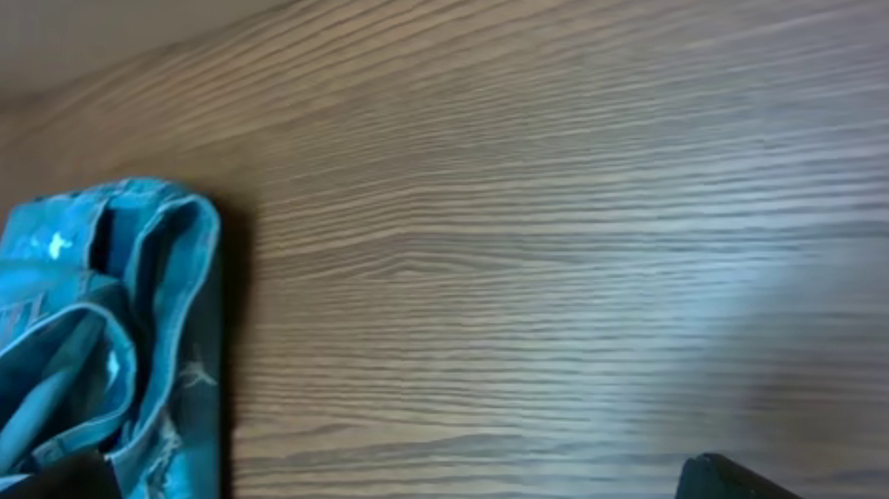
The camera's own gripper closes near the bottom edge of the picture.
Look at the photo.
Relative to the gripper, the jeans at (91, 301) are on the left.
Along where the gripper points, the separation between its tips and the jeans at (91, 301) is 8.9 inches.
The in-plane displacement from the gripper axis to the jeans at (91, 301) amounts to 6.7 inches to the left and 3.6 inches down.
